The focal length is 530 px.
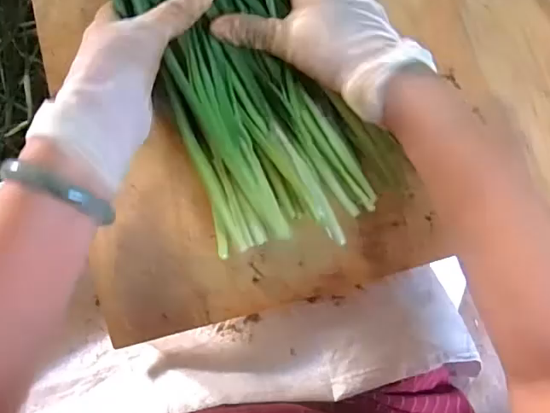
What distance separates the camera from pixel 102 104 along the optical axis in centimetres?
25.9

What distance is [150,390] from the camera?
327mm

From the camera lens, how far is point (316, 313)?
36.3cm

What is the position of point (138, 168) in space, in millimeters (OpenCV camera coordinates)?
(-92, -27, 349)

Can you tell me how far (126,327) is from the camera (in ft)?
1.099

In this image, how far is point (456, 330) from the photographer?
1.157 ft

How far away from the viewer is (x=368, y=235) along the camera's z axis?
352mm

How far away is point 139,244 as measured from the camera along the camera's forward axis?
34.2cm

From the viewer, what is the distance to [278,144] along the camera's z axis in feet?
1.034

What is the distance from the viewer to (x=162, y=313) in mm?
337
